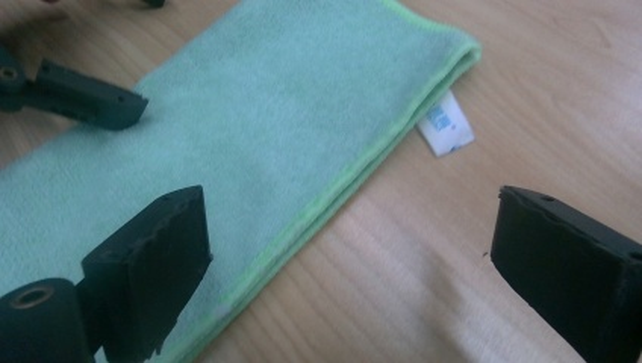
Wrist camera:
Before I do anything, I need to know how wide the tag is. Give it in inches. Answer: 0.8 inches or so.
